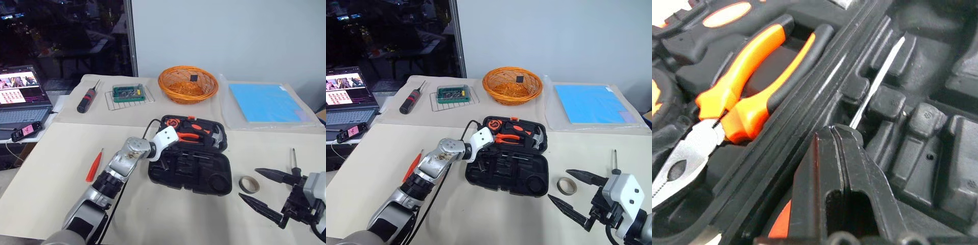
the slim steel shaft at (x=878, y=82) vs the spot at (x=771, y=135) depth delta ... 2.9 centimetres
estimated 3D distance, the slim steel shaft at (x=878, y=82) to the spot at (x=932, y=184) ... 6.4 centimetres
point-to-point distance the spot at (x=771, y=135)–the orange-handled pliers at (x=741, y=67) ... 5.0 centimetres
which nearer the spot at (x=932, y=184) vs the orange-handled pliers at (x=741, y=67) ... the spot at (x=932, y=184)
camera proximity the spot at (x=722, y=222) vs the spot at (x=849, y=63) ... the spot at (x=722, y=222)
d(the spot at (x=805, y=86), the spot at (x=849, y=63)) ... 3.4 centimetres
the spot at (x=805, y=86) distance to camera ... 10.7 centimetres
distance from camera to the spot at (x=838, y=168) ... 7.8 centimetres
